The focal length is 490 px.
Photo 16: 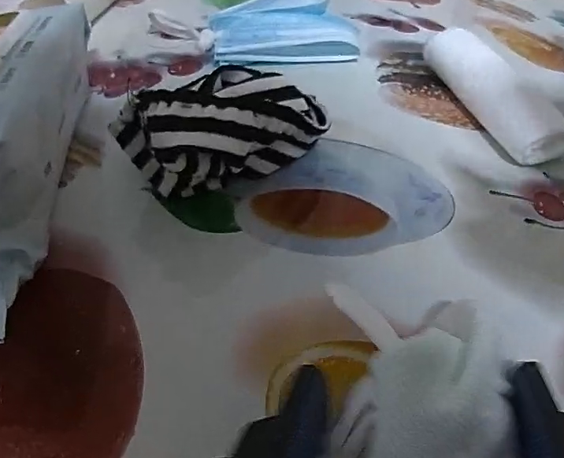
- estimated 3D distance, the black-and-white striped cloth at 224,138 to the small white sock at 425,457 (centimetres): 11
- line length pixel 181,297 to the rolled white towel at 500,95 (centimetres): 17
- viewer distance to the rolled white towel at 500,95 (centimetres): 21
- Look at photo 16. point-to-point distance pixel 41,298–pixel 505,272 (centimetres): 17
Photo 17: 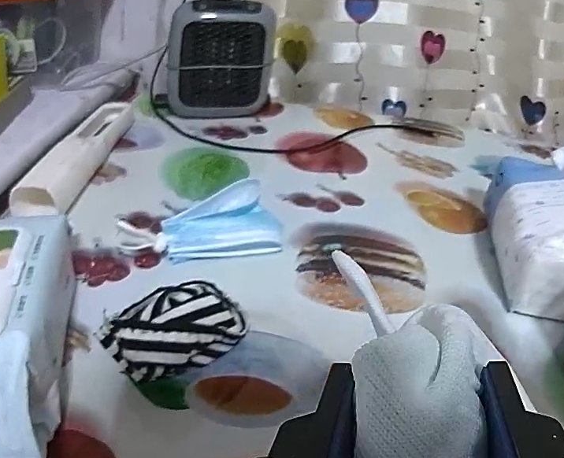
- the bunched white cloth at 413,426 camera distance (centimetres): 9
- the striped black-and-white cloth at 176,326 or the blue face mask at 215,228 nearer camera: striped black-and-white cloth
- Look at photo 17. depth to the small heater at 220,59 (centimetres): 51
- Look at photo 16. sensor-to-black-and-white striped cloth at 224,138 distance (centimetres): 15
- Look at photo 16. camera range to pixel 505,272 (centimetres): 16
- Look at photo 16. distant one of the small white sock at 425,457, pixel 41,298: pixel 41,298
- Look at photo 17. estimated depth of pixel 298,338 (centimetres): 28
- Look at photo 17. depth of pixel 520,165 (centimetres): 36
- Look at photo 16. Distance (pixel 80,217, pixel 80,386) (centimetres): 7
